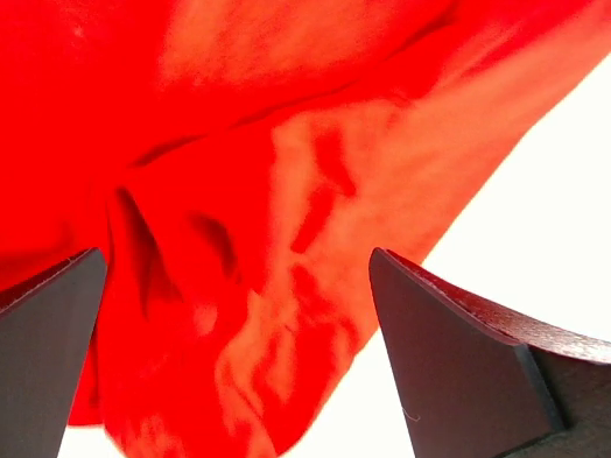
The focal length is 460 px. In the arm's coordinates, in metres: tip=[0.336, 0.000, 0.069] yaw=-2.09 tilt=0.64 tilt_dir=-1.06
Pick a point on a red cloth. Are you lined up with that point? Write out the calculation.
Red cloth: at (231, 106)
Going straight down, the gripper lands at: (192, 208)
Error right in the image ≈ 0.020 m
Error up in the image ≈ 0.041 m
Image right, in the arm's axes = (cos(yaw), sin(yaw)) = (cos(-2.09), sin(-2.09)) = (-0.496, -0.868)
Image up, in the arm's axes = (-sin(yaw), cos(yaw)) = (0.868, -0.496)
Move = error right · image right + error up · image up = 0.020 · (-0.496, -0.868) + 0.041 · (0.868, -0.496) = (0.026, -0.038) m
Target = tip + move = (0.336, 0.000) + (0.026, -0.038) = (0.362, -0.038) m
Distance to move = √(0.026² + (-0.038)²) = 0.046 m
Lined up (within 0.02 m)? 0.046 ≥ 0.02, so no
